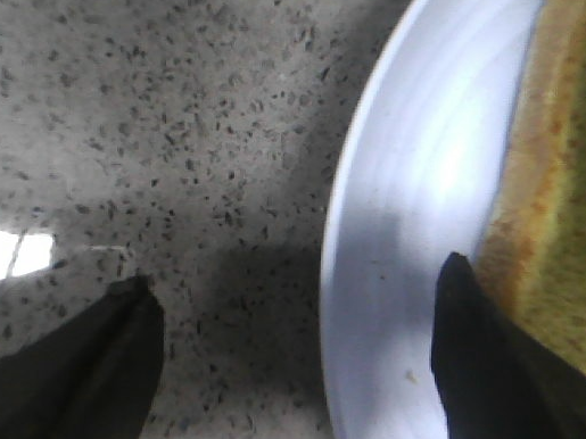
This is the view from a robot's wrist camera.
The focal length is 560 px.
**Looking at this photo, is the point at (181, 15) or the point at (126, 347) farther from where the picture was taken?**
point at (181, 15)

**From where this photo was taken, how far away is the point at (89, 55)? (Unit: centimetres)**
13.8

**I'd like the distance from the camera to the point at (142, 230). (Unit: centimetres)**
14.4

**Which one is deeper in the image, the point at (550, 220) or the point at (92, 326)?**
point at (550, 220)

